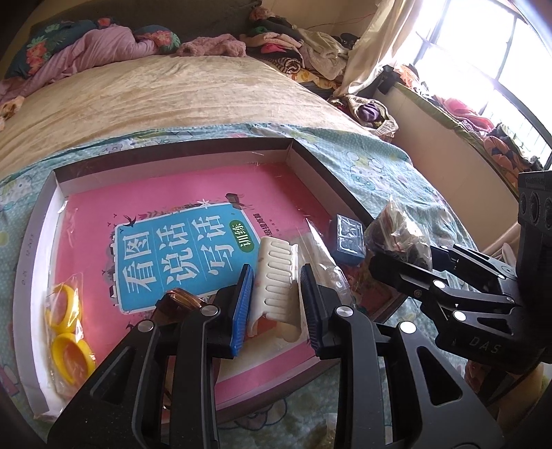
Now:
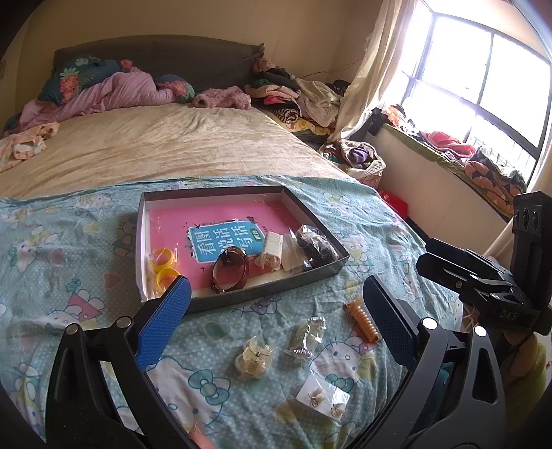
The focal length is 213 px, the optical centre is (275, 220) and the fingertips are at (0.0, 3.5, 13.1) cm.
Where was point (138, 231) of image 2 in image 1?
[27, 245]
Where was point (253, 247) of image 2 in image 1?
[234, 267]
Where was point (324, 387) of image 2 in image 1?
out of view
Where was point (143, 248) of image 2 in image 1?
[43, 277]
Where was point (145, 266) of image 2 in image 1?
[42, 319]
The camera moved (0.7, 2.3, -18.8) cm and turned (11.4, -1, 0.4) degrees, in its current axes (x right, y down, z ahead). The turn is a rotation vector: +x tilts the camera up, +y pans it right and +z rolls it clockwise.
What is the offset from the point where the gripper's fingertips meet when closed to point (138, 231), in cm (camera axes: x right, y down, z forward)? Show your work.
Same point in image 1: (27, 245)
Lens distortion: too large to triangulate
Estimated depth ≈ 25.5 cm
Right of the camera ≈ -19.3 cm
Down from the camera ≈ 1.6 cm
From the fingertips = (right, down, depth) - fingertips = (-19.3, 1.6, 25.5) - (0.0, 3.5, 13.1) = (-19.3, -1.9, 12.4) cm
If I closed now, would that point be between the fingertips? no
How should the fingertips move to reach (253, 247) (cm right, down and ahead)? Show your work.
Same point in image 1: (234, 267)
Lens distortion: small
With the camera's turn undone = (234, 267) rotated by (-11.4, 1, -0.4) degrees = (236, 314)
Shift in y = 314 - 247 = 67 px
Pixels from centre = 314 - 220 = 94 px
Depth = (focal length · move down - pixels from centre · move ahead) / shift = (213 · 2.3 - 94 · (-18.8)) / 67 = (489.9 - (-1767.2)) / 67 = 2257.1 / 67 = 33.7 cm
Right of the camera ≈ -3.6 cm
Down from the camera ≈ 4.4 cm
From the fingertips = (right, down, depth) - fingertips = (-3.6, 4.4, 33.7) - (0.0, 3.5, 13.1) = (-3.6, 0.9, 20.6) cm
If I closed now, would that point be between the fingertips? no
